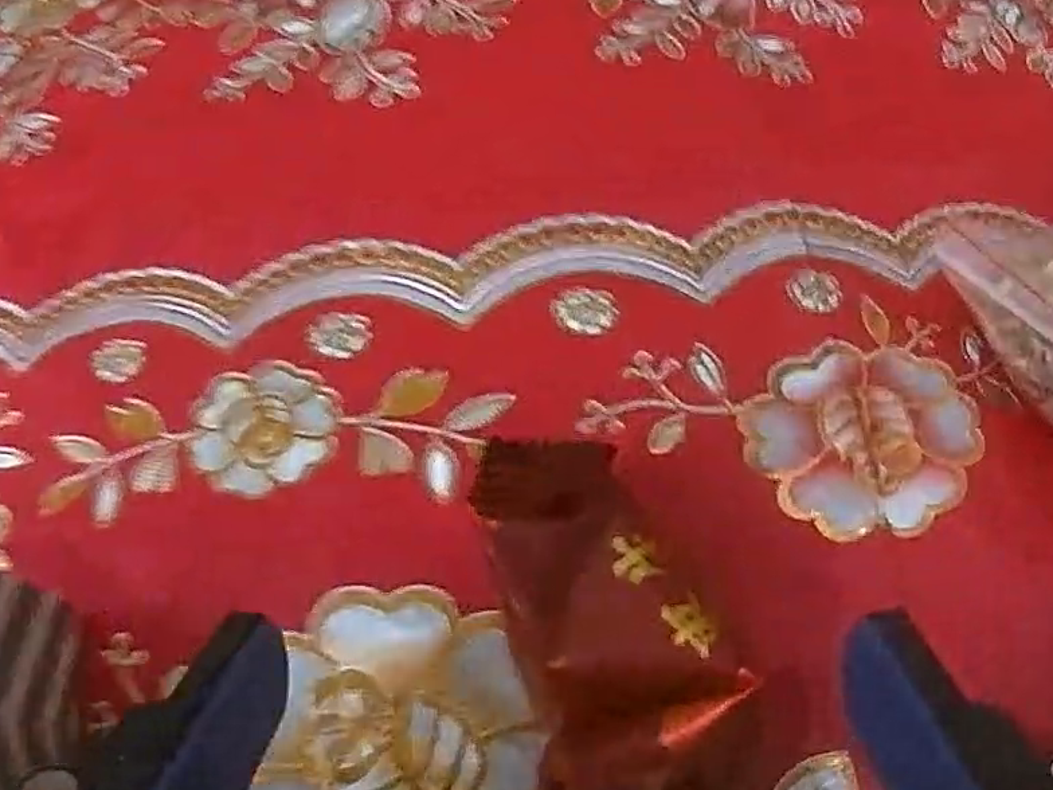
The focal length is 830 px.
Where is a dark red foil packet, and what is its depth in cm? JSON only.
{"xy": [638, 683], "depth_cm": 10.1}
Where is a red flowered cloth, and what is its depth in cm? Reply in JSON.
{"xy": [130, 222], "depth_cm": 17.5}
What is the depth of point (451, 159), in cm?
18.4
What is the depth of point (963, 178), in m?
0.188
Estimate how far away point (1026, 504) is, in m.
0.150
